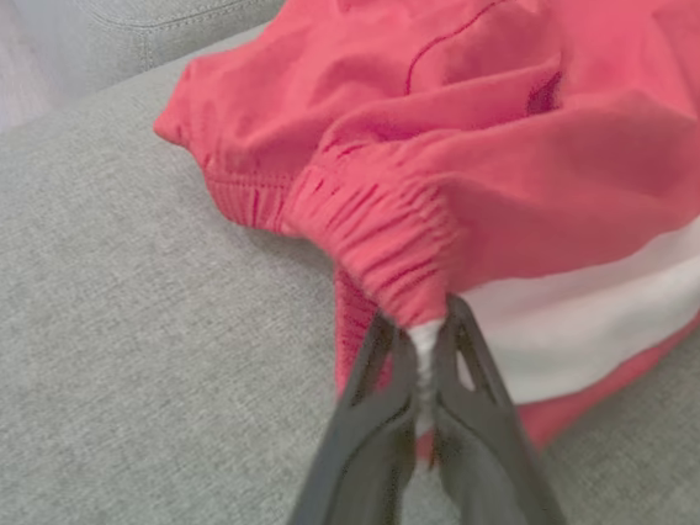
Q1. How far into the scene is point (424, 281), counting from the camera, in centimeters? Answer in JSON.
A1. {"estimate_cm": 9.5}

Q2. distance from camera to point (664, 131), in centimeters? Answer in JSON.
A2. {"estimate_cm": 14.1}

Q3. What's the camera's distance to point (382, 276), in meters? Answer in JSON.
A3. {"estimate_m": 0.095}

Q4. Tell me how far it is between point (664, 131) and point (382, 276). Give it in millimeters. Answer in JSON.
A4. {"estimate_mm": 93}

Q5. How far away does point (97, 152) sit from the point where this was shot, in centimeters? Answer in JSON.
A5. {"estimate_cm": 26.4}

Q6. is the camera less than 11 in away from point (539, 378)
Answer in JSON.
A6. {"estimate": true}

